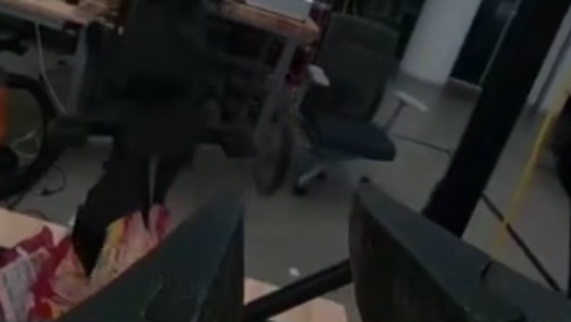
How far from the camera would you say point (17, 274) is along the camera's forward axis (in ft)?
1.862

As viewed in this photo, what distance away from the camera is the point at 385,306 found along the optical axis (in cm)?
8.9

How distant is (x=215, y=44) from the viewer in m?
0.441

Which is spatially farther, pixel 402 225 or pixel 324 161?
pixel 324 161

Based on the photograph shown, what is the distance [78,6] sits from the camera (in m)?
2.744

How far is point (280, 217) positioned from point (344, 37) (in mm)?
1174

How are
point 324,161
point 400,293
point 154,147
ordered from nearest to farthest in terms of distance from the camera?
point 400,293 < point 154,147 < point 324,161

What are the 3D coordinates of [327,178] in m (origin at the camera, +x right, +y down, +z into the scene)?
(0.266, 0.103, 3.806)

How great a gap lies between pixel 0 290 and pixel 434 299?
0.564 metres

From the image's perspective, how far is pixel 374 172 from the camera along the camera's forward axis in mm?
4079

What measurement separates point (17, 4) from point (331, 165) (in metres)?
2.230

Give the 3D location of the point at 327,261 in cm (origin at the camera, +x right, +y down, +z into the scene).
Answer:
(19.6, 47.0, 284.0)

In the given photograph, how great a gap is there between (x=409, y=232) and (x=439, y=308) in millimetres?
17

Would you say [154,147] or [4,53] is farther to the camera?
[4,53]

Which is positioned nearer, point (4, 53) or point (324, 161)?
point (4, 53)

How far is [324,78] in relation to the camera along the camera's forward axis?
341.3 cm

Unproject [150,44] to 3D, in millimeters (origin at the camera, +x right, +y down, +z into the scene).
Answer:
(-100, -87, 425)

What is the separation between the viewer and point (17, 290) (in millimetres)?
555

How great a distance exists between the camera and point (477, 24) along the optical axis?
542.0cm

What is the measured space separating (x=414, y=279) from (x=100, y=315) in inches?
1.56

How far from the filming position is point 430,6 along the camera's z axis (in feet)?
17.427

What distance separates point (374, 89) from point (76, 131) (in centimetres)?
319.0

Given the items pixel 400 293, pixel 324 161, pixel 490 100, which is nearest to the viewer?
pixel 400 293
